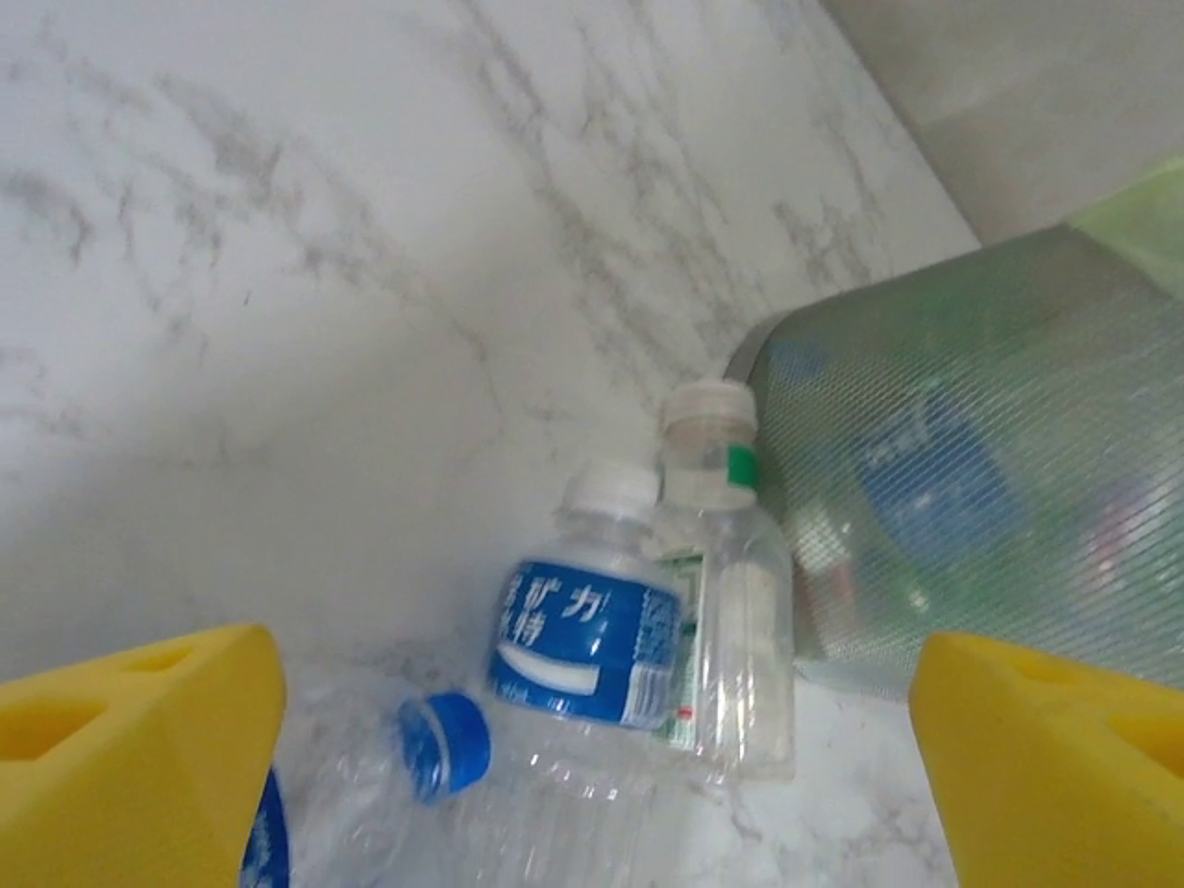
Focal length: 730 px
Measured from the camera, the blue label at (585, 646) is 22.8cm away.
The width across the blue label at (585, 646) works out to 6.0cm.
